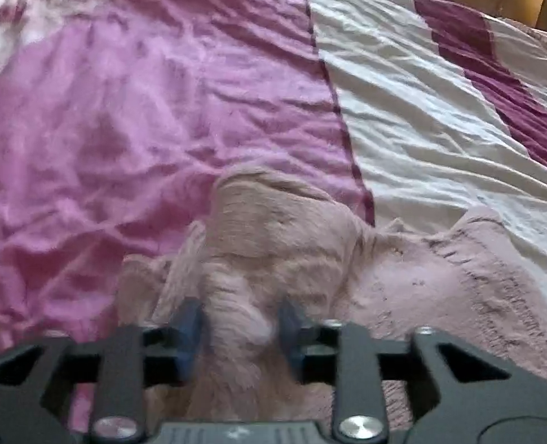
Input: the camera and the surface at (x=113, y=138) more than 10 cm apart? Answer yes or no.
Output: Yes.
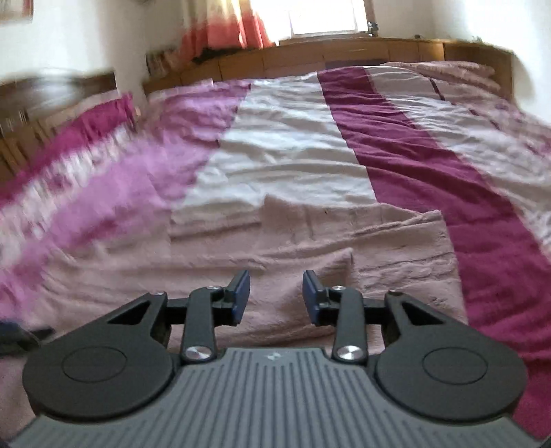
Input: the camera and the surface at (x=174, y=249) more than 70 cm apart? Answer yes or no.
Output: No.
